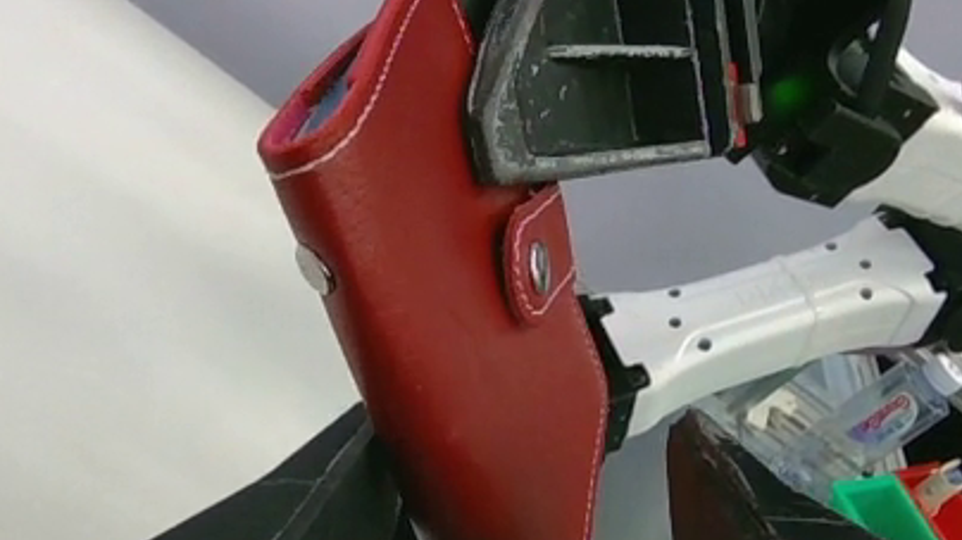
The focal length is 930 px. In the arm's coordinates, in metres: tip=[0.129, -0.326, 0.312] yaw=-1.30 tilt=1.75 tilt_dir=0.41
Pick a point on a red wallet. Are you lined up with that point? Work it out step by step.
Red wallet: pixel (444, 272)
Where the gripper would land, going straight down: (526, 431)
Gap right in the picture ~ -0.027 m
Gap up in the picture ~ 0.004 m
Picture right, in the arm's axes = (cos(yaw), sin(yaw)) = (cos(-1.30), sin(-1.30)) = (0.267, -0.964)
Picture up, in the arm's axes = (-sin(yaw), cos(yaw)) = (0.964, 0.267)
Move = gap right * picture right + gap up * picture up = -0.027 * (0.267, -0.964) + 0.004 * (0.964, 0.267) = (-0.003, 0.027) m
New position = tip + move = (0.129, -0.326) + (-0.003, 0.027) = (0.126, -0.299) m
Distance to move = sqrt((-0.003)**2 + 0.027**2) = 0.027 m
Lined up (within 0.02 m)? 0.027 >= 0.02, so no
